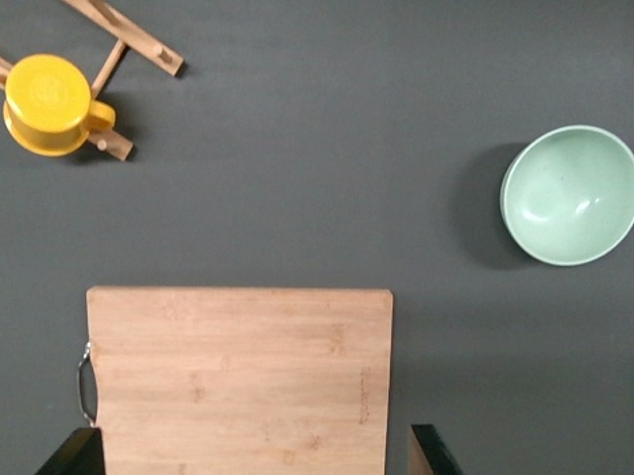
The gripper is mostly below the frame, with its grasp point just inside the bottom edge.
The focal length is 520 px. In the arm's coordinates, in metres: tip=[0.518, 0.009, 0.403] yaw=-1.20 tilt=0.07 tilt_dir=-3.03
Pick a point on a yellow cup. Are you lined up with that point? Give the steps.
Yellow cup: at (51, 103)
Going straight down, the gripper lands at: (288, 262)
Error right in the image ≈ -0.196 m
Error up in the image ≈ 0.158 m
Image right, in the arm's axes = (cos(yaw), sin(yaw)) = (cos(-1.20), sin(-1.20)) = (0.362, -0.932)
Image up, in the arm's axes = (-sin(yaw), cos(yaw)) = (0.932, 0.362)
Move = error right * image right + error up * image up = -0.196 * (0.362, -0.932) + 0.158 * (0.932, 0.362) = (0.076, 0.240) m
New position = tip + move = (0.518, 0.009) + (0.076, 0.240) = (0.594, 0.249) m
Distance to move = sqrt(0.076^2 + 0.240^2) = 0.252 m
Lined up (within 0.02 m)? 0.252 >= 0.02, so no
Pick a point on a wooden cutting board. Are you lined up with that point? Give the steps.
Wooden cutting board: at (240, 387)
Going straight down, the gripper lands at: (288, 262)
Error right in the image ≈ -0.057 m
Error up in the image ≈ -0.140 m
Image right, in the arm's axes = (cos(yaw), sin(yaw)) = (cos(-1.20), sin(-1.20)) = (0.362, -0.932)
Image up, in the arm's axes = (-sin(yaw), cos(yaw)) = (0.932, 0.362)
Move = error right * image right + error up * image up = -0.057 * (0.362, -0.932) + (-0.140) * (0.932, 0.362) = (-0.151, 0.002) m
New position = tip + move = (0.518, 0.009) + (-0.151, 0.002) = (0.367, 0.011) m
Distance to move = sqrt((-0.151)^2 + 0.002^2) = 0.151 m
Lined up (within 0.02 m)? 0.151 >= 0.02, so no
